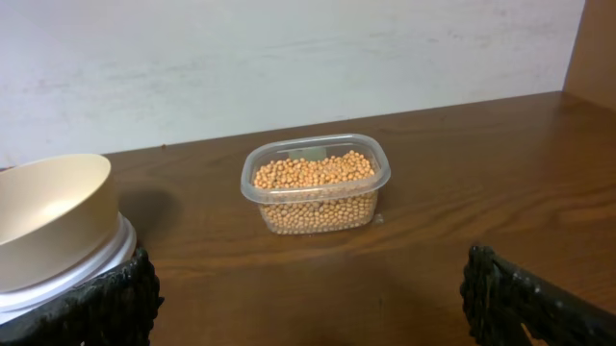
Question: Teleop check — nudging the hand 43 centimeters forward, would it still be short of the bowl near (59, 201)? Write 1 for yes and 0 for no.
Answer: 0

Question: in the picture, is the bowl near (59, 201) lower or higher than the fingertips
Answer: higher

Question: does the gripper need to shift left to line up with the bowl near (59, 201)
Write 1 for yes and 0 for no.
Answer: 1

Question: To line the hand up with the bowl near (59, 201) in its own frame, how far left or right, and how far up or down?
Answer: 29.9 centimeters to the left and 11.7 centimeters down

